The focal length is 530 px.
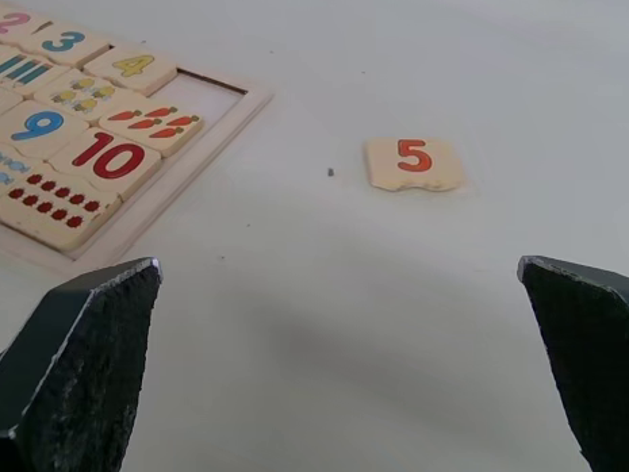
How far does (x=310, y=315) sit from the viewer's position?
16.4cm

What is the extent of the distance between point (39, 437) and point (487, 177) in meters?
0.193

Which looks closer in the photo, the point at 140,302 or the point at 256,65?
the point at 140,302

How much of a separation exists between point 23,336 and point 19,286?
0.112 metres

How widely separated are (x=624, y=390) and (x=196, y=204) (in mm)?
150

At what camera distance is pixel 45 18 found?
0.875 ft

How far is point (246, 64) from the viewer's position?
0.850 ft

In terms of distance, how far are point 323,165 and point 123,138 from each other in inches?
3.14

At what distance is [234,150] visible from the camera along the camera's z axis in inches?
8.44

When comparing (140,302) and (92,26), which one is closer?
(140,302)

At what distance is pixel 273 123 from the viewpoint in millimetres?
228

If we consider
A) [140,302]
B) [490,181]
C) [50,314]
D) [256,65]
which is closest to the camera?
[50,314]

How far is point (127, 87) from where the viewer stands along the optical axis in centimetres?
23.1

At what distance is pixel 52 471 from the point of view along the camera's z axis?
0.194ft

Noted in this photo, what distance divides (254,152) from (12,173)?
91 millimetres

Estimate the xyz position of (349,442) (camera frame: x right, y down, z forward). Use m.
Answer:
(0.009, 0.054, 0.138)

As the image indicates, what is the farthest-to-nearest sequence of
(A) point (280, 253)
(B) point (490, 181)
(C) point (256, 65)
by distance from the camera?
(C) point (256, 65)
(B) point (490, 181)
(A) point (280, 253)

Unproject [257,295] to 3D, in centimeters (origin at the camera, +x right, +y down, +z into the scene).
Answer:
(-1.8, 1.9, 16.8)

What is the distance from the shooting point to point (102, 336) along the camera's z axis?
2.90 inches

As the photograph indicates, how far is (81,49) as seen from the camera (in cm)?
24.9

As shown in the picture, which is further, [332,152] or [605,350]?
[332,152]

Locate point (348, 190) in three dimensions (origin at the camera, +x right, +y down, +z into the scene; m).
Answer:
(0.013, -0.017, 0.204)

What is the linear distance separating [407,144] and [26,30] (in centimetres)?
19.5
